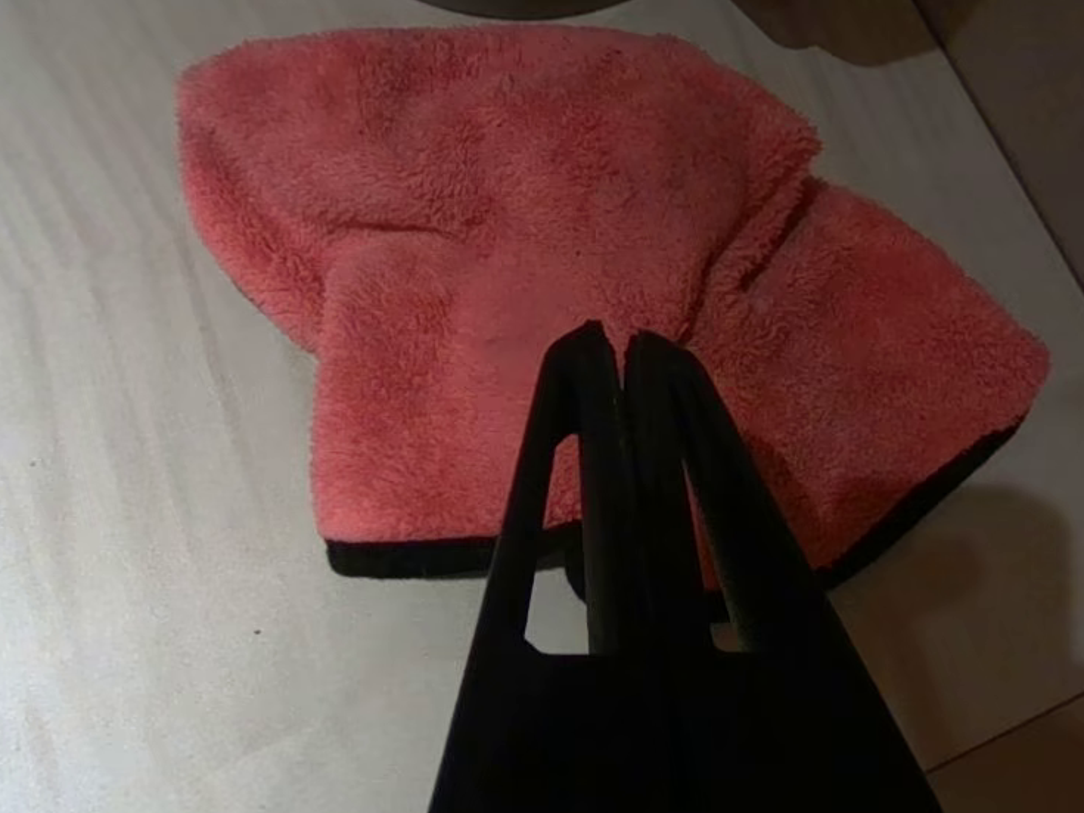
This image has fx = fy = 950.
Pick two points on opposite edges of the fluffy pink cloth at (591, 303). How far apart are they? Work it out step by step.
Physical span ≈ 17.8 cm
Edge pixels: (247, 297), (1005, 311)
Span in the image = √((1005 - 247)² + (311 - 297)²) = 758 px
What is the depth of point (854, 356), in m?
0.211
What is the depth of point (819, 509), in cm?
20.0
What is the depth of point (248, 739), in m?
0.221
